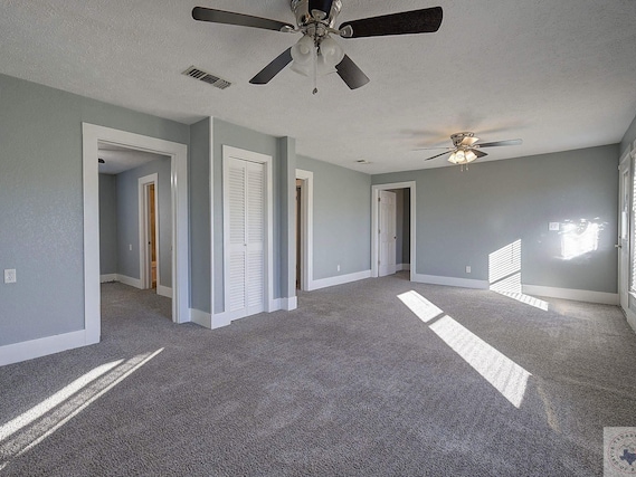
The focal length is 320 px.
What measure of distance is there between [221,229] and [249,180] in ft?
2.76

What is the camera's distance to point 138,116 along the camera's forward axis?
3.50 m

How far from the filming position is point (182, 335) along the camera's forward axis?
3449 millimetres

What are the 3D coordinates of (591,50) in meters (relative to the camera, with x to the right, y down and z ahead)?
(1.98, -1.37, 2.42)

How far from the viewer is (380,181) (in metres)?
7.59

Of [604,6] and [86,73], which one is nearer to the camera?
[604,6]

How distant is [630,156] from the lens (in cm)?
414

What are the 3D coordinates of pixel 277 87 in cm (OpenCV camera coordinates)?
(-38, -141, 296)

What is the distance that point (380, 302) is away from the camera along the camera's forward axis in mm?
5142

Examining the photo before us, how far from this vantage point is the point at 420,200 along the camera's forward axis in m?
7.10

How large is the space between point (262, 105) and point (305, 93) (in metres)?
0.56

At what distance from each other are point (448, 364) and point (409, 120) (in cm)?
275

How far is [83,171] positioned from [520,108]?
464cm

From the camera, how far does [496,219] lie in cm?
623

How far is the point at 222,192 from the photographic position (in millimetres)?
3863

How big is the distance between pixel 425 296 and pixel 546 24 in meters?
4.24

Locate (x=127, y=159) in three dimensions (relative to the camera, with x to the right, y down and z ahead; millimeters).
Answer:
(-3364, -1403, 5457)

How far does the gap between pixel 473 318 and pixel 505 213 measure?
2817 millimetres

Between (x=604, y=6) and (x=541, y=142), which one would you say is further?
(x=541, y=142)

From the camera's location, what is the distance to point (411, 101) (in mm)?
3329

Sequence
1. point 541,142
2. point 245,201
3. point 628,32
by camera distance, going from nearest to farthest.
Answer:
1. point 628,32
2. point 245,201
3. point 541,142

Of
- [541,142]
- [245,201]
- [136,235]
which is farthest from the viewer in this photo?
[136,235]

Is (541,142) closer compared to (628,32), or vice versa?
(628,32)
